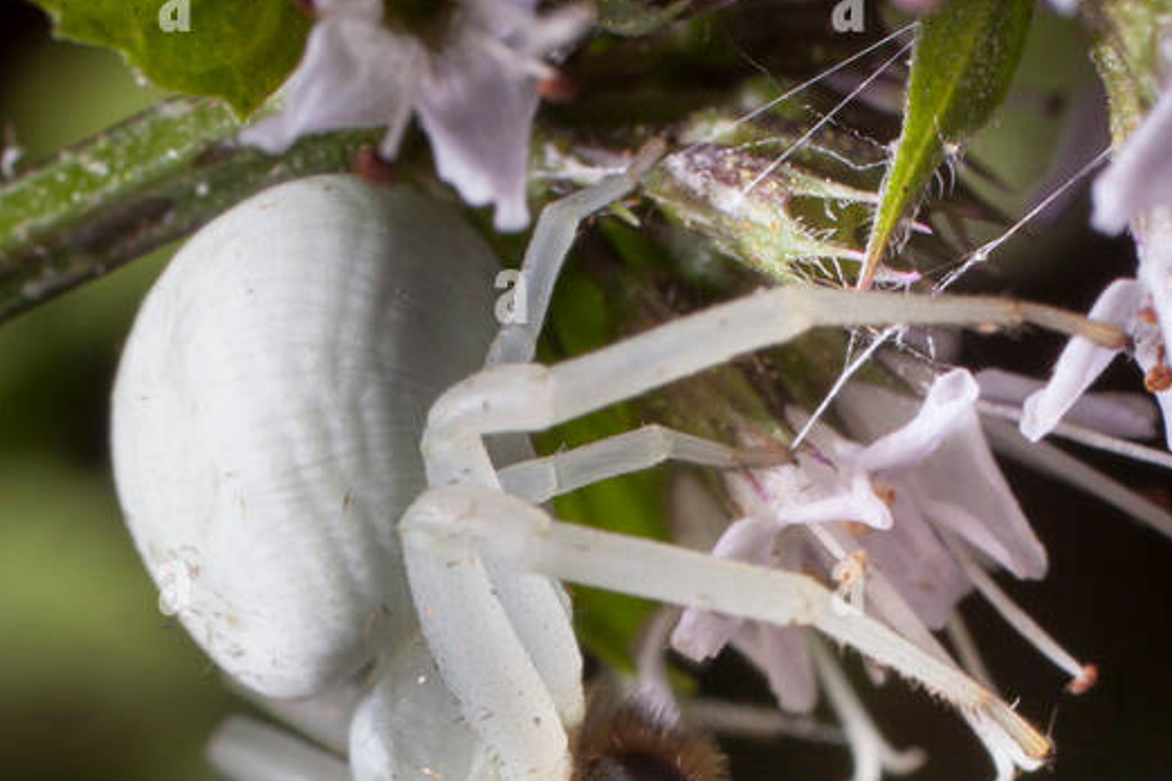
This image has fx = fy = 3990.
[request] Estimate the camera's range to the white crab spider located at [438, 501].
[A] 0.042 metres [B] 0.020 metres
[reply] [A]
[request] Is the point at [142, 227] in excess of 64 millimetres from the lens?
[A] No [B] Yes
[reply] [A]
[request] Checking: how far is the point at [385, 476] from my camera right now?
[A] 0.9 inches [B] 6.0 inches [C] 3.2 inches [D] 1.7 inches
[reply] [D]
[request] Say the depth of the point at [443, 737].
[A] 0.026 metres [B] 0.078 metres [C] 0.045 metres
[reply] [C]
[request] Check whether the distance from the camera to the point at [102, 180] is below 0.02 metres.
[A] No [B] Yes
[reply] [A]
